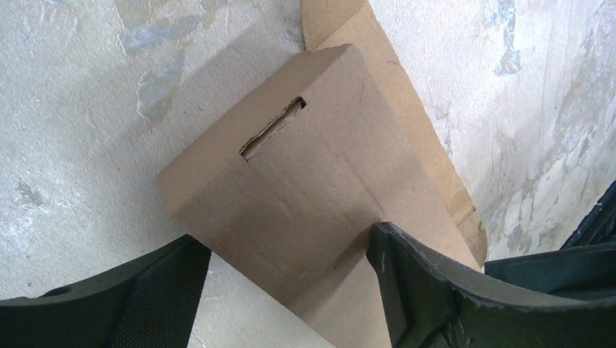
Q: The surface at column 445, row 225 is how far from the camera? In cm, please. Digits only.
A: 16.7
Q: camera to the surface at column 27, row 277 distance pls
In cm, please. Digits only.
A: 12.8
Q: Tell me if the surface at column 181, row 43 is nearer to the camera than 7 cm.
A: no
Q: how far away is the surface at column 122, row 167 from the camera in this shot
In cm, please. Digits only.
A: 13.5
